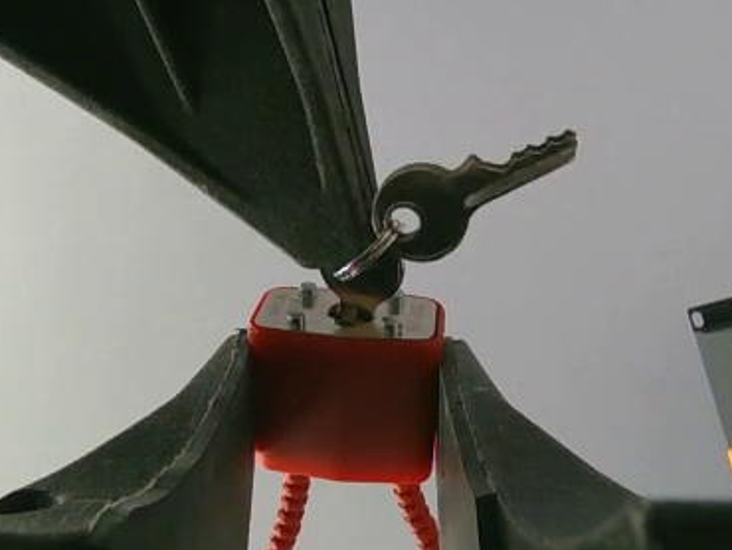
camera proximity point column 32, row 8 vs point column 329, row 535 = Point column 32, row 8
camera proximity point column 388, row 58 vs point column 363, row 127 = Point column 363, row 127
point column 329, row 535 / point column 363, row 127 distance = 603 mm
point column 608, row 315 distance to camera = 636 mm
sensor-to-point column 465, row 143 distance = 691 mm
lens-to-point column 600, row 339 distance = 636 mm
point column 388, row 58–point column 465, row 143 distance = 115 mm
